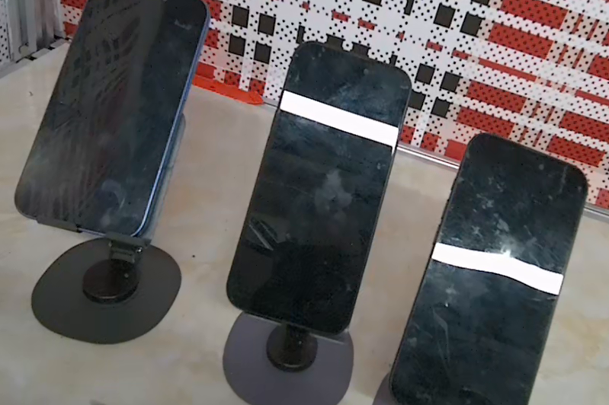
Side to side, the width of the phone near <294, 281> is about 7.1 cm.
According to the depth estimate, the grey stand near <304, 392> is 31.9 cm from the camera.
